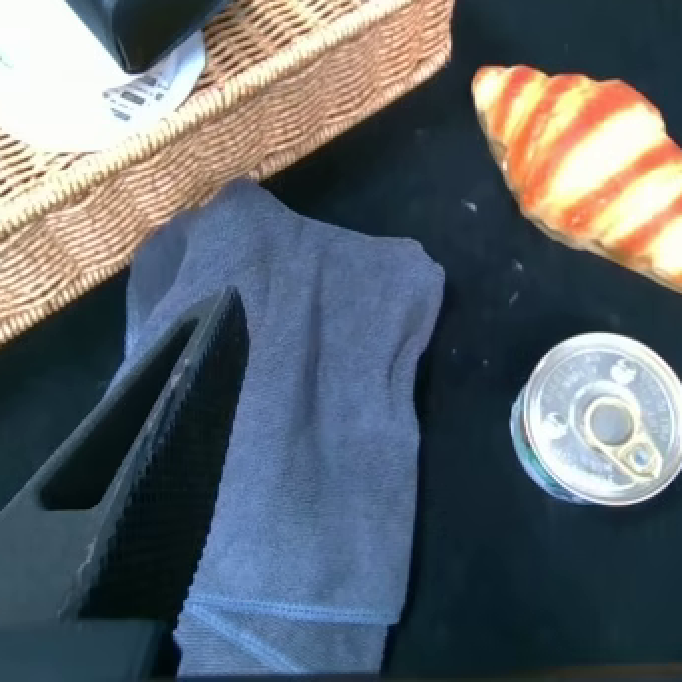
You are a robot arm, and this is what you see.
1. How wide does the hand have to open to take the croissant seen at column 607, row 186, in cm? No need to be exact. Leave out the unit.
7
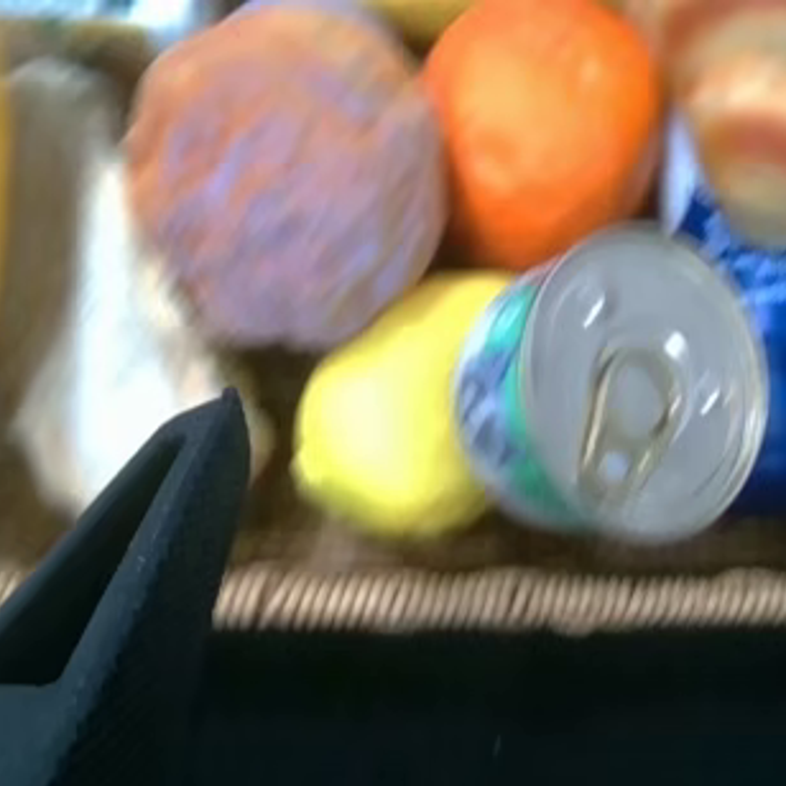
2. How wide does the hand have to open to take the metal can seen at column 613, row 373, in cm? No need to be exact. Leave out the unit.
6
